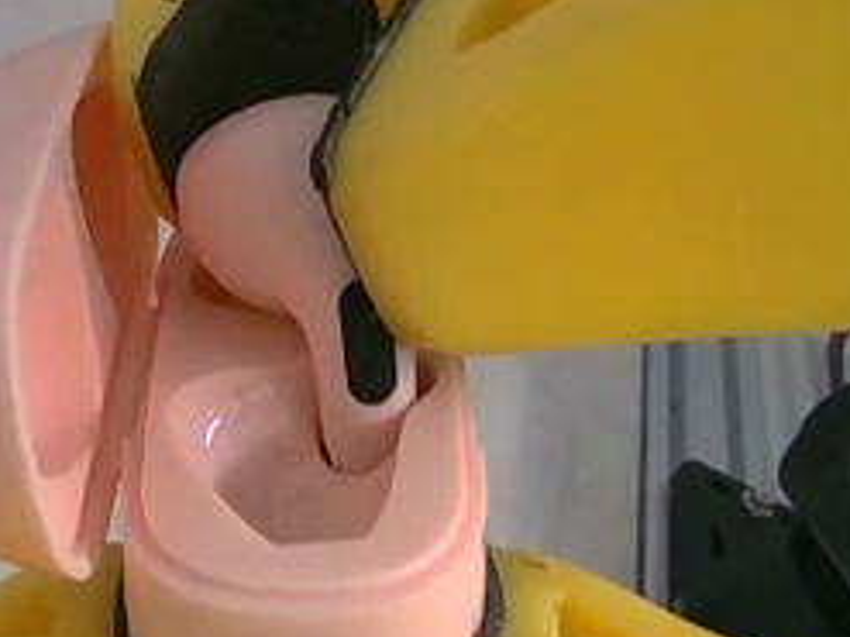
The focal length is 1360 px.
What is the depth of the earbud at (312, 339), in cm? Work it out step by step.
Real size ≈ 2.3 cm
Opposite edges: (238, 115), (356, 471)
Apparent size = √((356 - 238)² + (471 - 115)²) = 375 px
Distance from the camera = focal length · real size / apparent size = 1360 · 2.3 / 375 = 8.3 cm
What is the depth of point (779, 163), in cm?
7.1
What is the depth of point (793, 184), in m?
0.072
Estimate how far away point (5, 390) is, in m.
0.075
